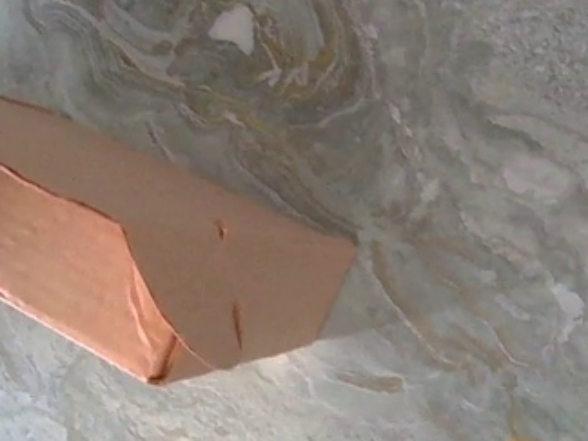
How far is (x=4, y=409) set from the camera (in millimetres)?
310

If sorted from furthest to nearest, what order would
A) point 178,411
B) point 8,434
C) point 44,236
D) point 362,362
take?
point 8,434 → point 178,411 → point 362,362 → point 44,236

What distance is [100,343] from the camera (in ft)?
0.578

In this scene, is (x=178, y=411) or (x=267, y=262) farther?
(x=178, y=411)

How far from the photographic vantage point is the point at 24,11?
1.075 ft

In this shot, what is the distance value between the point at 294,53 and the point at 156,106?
63 millimetres

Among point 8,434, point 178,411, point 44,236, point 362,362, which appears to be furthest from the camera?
point 8,434

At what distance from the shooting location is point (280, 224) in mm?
232

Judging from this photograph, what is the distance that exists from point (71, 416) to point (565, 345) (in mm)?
197

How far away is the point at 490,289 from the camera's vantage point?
24.2 centimetres

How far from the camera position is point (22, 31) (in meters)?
0.327

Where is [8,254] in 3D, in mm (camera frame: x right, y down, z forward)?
(-74, 9, 188)

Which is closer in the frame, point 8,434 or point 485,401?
point 485,401

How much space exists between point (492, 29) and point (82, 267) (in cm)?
16.4

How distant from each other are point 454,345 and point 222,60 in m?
0.144

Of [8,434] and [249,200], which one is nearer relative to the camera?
[249,200]

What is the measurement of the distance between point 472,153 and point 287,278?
0.085 m

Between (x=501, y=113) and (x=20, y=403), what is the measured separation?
230 mm

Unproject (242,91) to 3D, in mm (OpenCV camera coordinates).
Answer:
(-20, -51, 284)

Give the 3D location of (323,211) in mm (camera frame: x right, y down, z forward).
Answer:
(11, -3, 267)

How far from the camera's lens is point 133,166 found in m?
0.235

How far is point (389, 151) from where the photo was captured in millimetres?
260

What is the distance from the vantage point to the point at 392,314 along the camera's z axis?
253 mm
